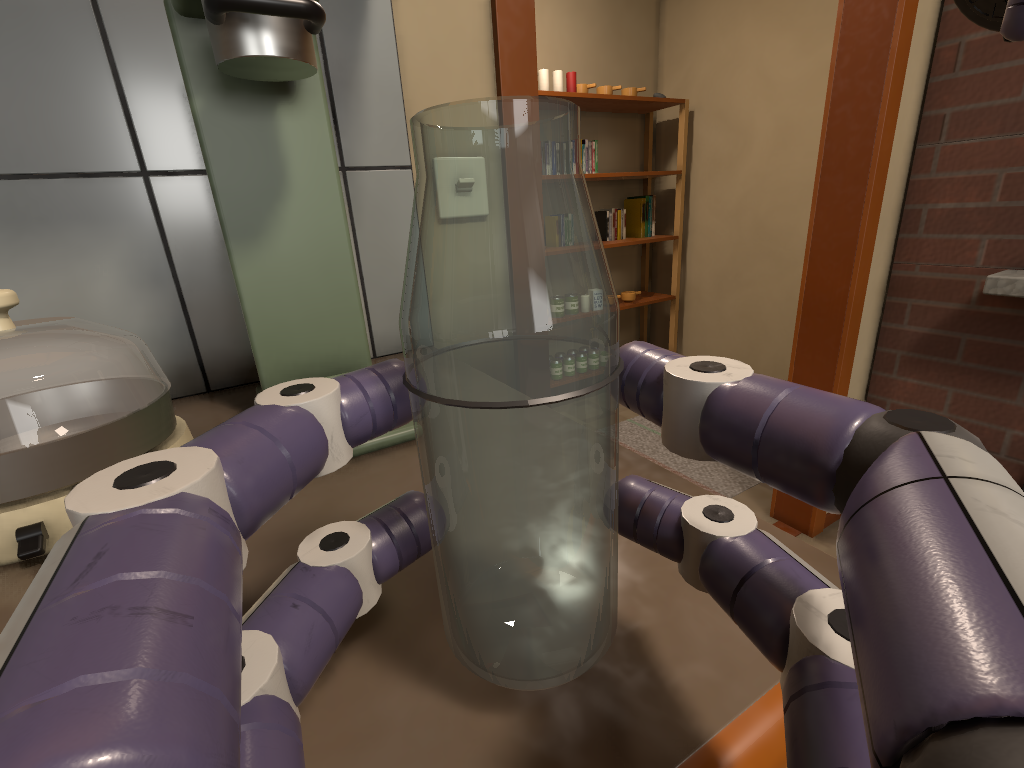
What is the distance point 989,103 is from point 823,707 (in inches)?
65.00

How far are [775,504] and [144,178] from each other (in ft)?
6.04

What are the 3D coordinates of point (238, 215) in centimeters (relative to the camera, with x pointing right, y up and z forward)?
(-24.1, 14.9, 43.2)

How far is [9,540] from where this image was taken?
30.2 cm

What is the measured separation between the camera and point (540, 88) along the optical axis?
2223mm

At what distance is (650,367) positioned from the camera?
0.541 feet

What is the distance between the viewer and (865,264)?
1303 mm

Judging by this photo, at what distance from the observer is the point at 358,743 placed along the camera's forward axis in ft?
0.62

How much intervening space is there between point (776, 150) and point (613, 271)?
40.81 inches

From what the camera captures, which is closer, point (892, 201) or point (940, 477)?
point (940, 477)

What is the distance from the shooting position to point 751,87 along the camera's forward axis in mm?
2399

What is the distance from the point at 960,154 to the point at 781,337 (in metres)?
1.41

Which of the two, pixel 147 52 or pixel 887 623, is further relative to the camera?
pixel 147 52

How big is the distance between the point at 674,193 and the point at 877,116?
1815 mm

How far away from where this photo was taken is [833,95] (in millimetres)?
1252

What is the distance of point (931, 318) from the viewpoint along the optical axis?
133.9 cm

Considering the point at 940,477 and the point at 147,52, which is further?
the point at 147,52

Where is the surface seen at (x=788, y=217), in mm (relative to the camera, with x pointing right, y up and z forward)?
(1350, 813, 2388)

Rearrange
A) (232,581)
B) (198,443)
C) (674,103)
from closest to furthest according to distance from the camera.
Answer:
(232,581) → (198,443) → (674,103)

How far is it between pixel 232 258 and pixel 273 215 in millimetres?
53

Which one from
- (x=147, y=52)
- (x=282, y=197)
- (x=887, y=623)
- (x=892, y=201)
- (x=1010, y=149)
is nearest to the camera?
(x=887, y=623)

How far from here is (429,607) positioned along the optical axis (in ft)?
0.82

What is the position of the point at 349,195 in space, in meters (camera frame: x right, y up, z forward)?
(-0.207, 0.240, 0.623)
